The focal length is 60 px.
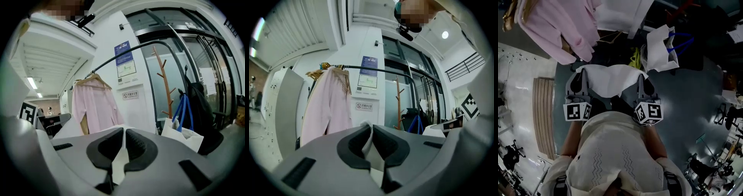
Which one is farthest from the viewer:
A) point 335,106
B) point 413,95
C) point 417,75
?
point 417,75

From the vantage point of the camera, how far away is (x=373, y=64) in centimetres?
100.4

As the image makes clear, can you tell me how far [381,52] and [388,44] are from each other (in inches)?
70.84

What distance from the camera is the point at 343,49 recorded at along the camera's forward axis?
1035 millimetres

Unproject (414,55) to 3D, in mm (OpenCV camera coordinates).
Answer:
(2413, -2260, 2288)

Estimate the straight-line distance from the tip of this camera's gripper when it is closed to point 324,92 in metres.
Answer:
0.230

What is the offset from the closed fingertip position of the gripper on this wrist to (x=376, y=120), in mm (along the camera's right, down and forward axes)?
(82, 288, 706)

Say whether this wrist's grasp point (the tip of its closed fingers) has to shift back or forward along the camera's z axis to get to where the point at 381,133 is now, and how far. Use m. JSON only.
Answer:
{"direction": "back", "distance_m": 0.032}

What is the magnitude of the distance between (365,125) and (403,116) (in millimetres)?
1200

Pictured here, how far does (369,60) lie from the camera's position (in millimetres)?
1011

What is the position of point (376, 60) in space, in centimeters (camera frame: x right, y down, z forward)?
(12.2, -70.8, 103.8)

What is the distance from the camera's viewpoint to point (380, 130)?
0.083m

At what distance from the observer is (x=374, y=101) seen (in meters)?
0.872

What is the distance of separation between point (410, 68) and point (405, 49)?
1.752m

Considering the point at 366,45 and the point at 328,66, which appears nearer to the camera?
the point at 328,66

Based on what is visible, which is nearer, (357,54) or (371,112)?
(371,112)

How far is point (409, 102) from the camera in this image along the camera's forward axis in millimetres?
1376

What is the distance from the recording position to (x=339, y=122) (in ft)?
1.062

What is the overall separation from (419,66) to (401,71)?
0.899 metres

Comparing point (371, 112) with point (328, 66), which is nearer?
point (328, 66)

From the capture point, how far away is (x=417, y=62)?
2.121 meters

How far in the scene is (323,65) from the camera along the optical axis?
26.5 cm

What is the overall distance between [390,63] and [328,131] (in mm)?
1967

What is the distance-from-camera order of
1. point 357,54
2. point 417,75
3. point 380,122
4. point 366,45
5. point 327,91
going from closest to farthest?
point 327,91, point 380,122, point 357,54, point 366,45, point 417,75

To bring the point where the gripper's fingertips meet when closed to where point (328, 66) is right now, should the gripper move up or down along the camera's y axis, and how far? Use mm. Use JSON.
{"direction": "up", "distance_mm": 241}

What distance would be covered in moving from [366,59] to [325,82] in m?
1.041

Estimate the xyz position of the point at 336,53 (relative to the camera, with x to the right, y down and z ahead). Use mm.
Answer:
(-726, -931, 979)
